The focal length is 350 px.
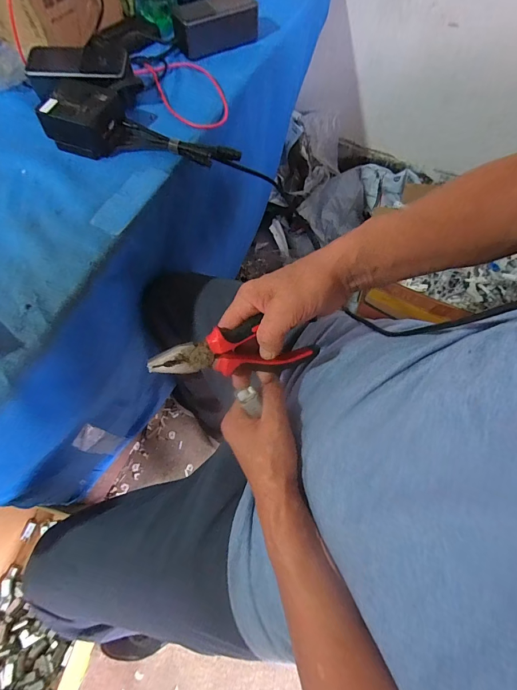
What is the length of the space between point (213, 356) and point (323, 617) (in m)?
0.218

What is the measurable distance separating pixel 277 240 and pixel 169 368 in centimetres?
80.9

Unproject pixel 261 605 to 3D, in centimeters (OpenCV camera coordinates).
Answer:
(0.2, 24.2, 32.1)

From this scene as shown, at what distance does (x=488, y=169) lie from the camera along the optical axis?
30.3 cm

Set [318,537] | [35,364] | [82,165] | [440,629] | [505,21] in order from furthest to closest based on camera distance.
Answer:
[505,21] > [82,165] > [35,364] > [318,537] > [440,629]

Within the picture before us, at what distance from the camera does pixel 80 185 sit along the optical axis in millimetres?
430

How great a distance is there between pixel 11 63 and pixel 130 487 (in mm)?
852

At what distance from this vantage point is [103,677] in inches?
28.41

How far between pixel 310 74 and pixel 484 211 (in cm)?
78.5

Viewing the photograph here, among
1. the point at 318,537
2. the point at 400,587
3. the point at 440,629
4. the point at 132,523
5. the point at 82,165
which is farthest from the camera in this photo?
the point at 82,165

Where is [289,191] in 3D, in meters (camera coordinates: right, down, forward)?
(0.089, -0.435, 0.982)

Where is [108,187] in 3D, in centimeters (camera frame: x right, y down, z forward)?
(-18.6, -19.4, 42.8)

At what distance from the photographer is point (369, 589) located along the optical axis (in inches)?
10.04

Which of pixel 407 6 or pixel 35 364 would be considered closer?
pixel 35 364

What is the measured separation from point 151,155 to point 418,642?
0.550 metres

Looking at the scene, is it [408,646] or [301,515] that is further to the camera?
[301,515]

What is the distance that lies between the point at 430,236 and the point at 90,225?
14.38 inches

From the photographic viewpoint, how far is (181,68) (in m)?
0.527

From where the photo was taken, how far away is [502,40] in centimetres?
68.0

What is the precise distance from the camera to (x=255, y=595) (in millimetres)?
323

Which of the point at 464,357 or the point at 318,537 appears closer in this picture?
the point at 464,357

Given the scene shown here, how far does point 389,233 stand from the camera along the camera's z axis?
29.8 cm

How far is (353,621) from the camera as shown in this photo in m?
0.257
